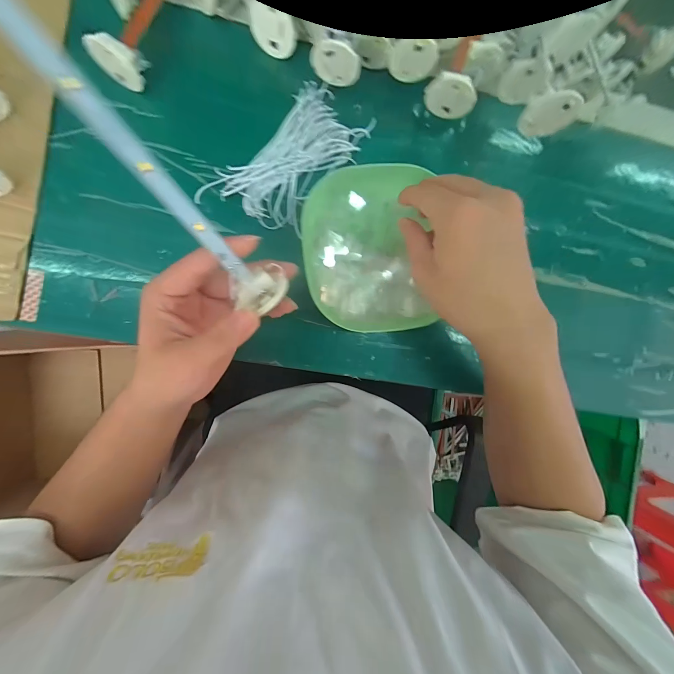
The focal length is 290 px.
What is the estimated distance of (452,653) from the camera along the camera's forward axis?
14.8 cm

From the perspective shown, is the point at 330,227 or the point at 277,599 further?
the point at 330,227

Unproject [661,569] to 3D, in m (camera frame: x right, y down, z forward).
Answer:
(1.424, 1.018, 1.288)

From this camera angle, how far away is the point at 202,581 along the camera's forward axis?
0.163m

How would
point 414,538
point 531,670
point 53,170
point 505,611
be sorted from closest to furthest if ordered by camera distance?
point 531,670 → point 505,611 → point 414,538 → point 53,170

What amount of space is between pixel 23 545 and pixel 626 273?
1.964 feet

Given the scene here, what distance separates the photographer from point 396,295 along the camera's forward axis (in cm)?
27.4

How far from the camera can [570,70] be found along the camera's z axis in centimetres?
27.7

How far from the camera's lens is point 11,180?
0.241 m

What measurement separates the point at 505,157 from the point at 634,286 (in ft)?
0.667

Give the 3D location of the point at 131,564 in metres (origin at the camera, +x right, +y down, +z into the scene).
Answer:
(-0.121, 0.134, 0.173)

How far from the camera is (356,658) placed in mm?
142

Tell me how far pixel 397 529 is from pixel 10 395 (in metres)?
1.153

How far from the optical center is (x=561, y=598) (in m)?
0.199

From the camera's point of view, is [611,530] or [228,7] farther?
[228,7]

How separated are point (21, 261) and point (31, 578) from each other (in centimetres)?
24.2

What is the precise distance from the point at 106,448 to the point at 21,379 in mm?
969

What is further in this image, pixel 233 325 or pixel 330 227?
pixel 330 227

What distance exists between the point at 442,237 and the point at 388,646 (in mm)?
230

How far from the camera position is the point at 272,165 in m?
0.266

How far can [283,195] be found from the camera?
10.57 inches

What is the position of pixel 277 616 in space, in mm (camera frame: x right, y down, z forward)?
(-31, 147, 154)

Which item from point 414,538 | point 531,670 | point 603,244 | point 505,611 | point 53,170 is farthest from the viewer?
point 603,244
